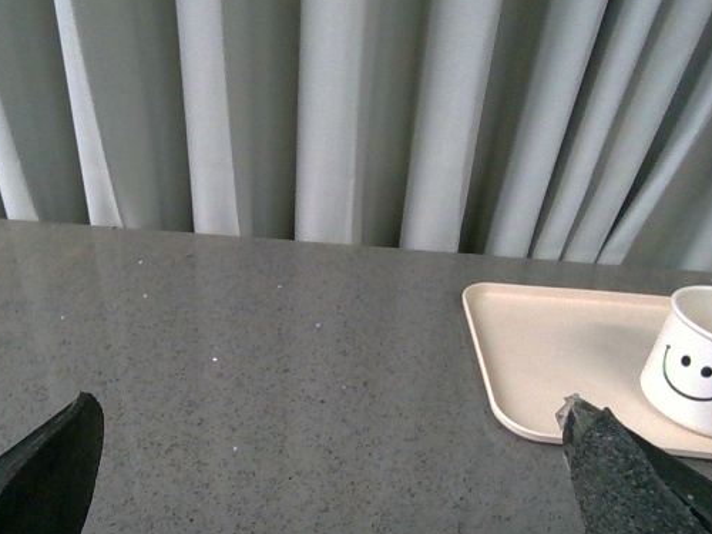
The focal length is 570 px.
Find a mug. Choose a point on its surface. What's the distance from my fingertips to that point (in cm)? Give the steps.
Where the fingertips would meet: pixel (326, 416), depth ≈ 10.2 cm
Mug: pixel (694, 362), depth ≈ 40.7 cm
Forward = object depth - fingertip depth = 40.7 - 10.2 = 30.5 cm
Right of the fingertips ≈ 29.3 cm
Down from the fingertips ≈ 2.7 cm
Straight-line distance = √(forward² + right² + down²) = √(30.5² + 29.3² + 2.7²) = 42.4 cm
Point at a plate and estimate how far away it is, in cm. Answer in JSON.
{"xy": [550, 359], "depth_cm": 50.4}
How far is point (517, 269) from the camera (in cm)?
65.3
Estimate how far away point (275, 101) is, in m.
0.642
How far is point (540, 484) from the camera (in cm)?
38.4
